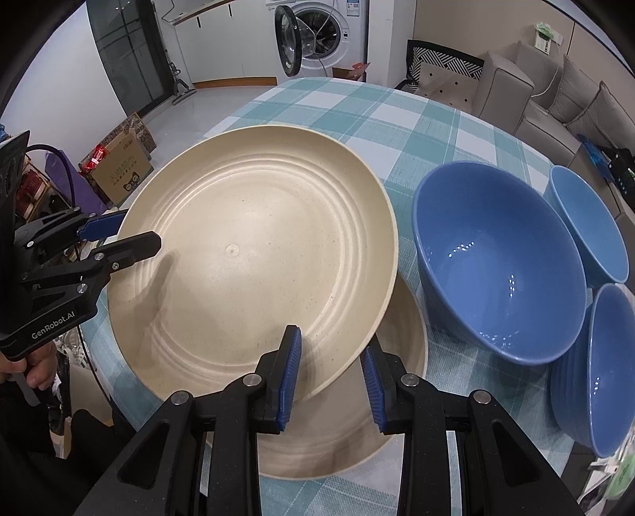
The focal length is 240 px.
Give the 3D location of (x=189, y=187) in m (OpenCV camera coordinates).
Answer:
(-0.112, -0.071, 0.164)

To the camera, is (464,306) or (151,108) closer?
(464,306)

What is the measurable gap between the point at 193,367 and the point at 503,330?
23.9cm

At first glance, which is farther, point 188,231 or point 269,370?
point 188,231

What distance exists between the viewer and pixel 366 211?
0.471 ft

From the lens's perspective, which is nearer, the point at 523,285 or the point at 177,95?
the point at 523,285

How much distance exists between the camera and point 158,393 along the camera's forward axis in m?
0.103

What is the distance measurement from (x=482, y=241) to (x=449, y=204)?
0.186 feet

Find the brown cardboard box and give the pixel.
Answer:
(119, 171)

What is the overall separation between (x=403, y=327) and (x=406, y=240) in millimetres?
104

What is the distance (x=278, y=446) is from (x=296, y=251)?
14.1 cm

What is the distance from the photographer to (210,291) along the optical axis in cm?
14.5

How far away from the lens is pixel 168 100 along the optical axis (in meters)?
1.502

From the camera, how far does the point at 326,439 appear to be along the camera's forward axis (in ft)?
0.482

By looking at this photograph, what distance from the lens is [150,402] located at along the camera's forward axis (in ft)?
0.547

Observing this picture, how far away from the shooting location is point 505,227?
187mm

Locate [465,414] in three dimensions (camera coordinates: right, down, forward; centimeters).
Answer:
(4.5, 4.6, 6.1)

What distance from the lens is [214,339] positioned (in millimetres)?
135
